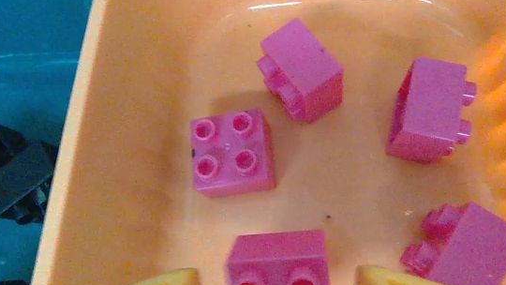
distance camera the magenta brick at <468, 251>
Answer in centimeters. Close to 11.6 cm.
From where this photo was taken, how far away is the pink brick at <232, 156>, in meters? It's about 0.151 m away.
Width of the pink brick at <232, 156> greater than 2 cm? Yes
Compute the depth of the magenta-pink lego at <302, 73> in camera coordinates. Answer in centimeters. It's 14.3 cm away.
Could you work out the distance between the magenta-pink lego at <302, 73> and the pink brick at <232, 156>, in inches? Estimated: 1.7 in.
